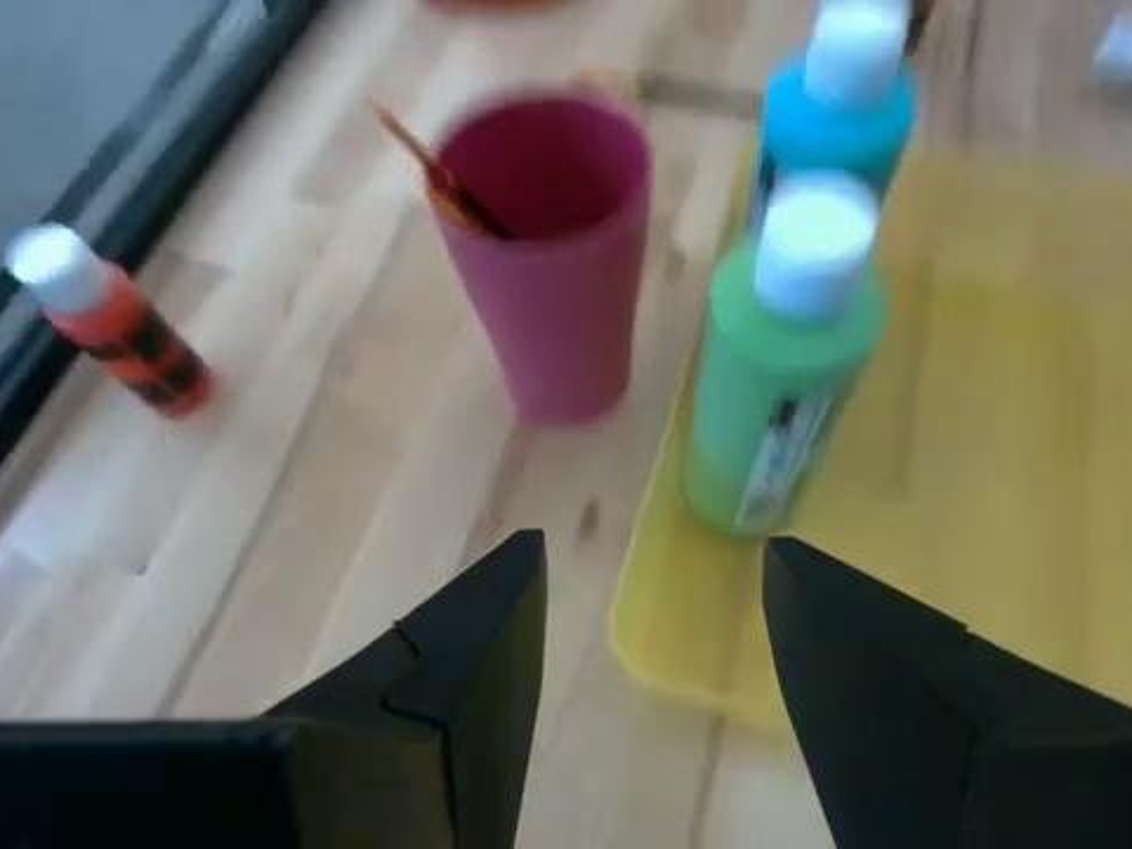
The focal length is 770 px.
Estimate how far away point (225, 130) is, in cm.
44.5
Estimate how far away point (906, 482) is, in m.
0.329
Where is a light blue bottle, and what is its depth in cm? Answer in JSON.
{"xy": [836, 119], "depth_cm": 23.8}
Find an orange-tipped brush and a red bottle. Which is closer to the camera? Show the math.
Orange-tipped brush: pixel (444, 182), depth ≈ 25.4 cm
Red bottle: pixel (107, 319), depth ≈ 30.4 cm
Depths: 25.4 < 30.4
Closer: orange-tipped brush
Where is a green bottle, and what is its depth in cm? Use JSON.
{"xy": [784, 376], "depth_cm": 20.7}
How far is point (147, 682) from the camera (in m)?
0.306
